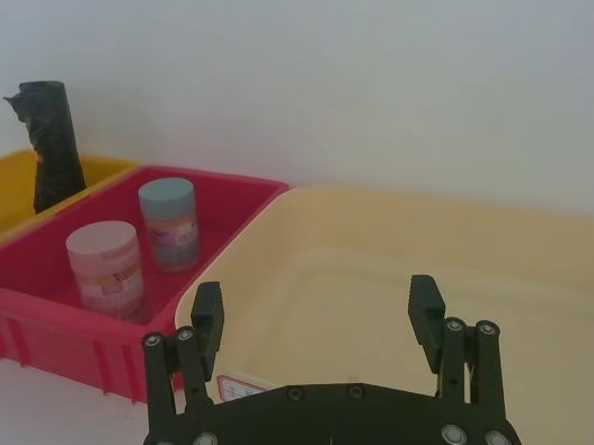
Operator: Which is closest to the camera between the surface at [340, 189] and the surface at [15, 88]?
A: the surface at [15, 88]
B: the surface at [340, 189]
Robot: B: the surface at [340, 189]
Operator: Has the surface at [69, 365] got more than 0.17 m of space between it and the camera?
A: Yes
B: No
Robot: A: Yes
Operator: Next, the distance between the surface at [180, 168] and the surface at [511, 295].
A: 0.717 m
B: 0.084 m
C: 0.171 m
D: 0.351 m
Robot: D: 0.351 m
Operator: So how far away from us is the surface at [511, 295] in this picture?
A: 0.162 m
B: 0.249 m
C: 0.383 m
Robot: C: 0.383 m
Operator: Measure the straight-line distance from the surface at [69, 365] to the surface at [340, 189].
A: 0.822 m
B: 0.264 m
C: 0.465 m
Robot: B: 0.264 m
Operator: Work out how far the surface at [180, 168] is from the camera's viewpoint.
A: 0.274 m
B: 0.154 m
C: 0.863 m
D: 0.486 m
Robot: D: 0.486 m
